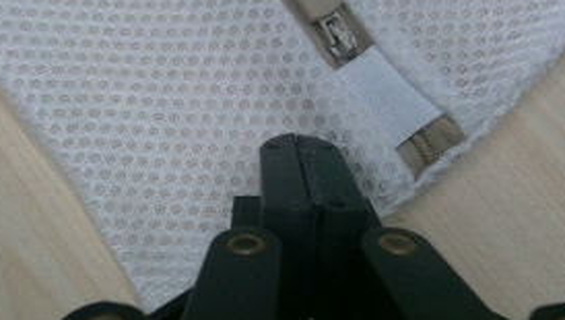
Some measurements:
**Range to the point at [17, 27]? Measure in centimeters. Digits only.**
12

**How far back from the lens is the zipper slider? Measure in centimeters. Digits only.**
12

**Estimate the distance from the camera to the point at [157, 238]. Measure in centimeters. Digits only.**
11

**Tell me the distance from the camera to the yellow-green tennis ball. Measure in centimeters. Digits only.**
Not in the image.

